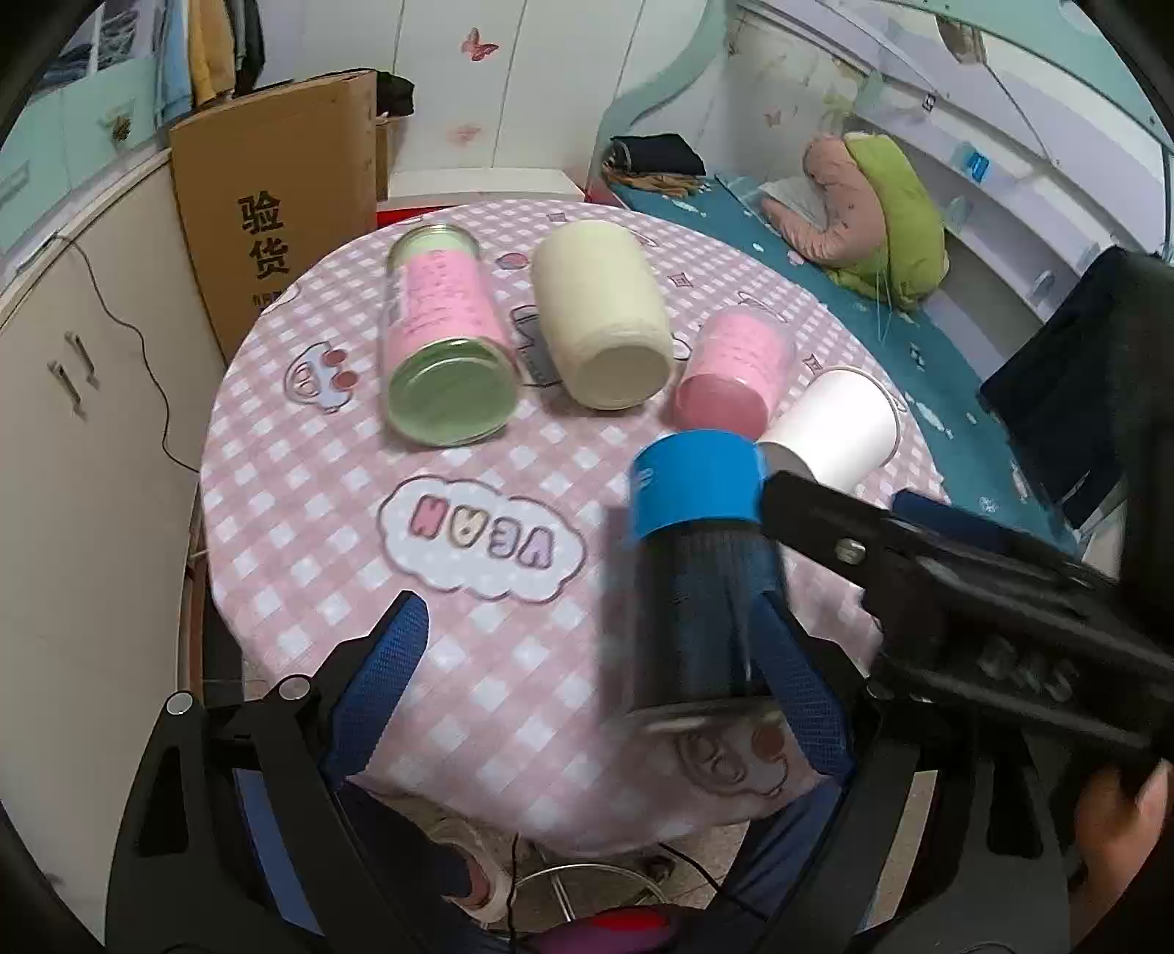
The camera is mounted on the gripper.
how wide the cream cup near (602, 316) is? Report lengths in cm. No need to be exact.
Roughly 7 cm.
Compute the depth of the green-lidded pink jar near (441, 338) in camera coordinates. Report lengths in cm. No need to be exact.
Roughly 18 cm from the viewpoint.
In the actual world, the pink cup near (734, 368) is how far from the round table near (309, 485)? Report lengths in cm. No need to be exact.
Roughly 23 cm in a straight line.
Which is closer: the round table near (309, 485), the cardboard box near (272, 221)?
Looks like the round table.
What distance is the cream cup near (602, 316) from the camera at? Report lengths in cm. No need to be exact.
That's 22 cm.
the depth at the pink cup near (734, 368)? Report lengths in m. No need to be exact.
It's roughly 0.23 m from the lens.
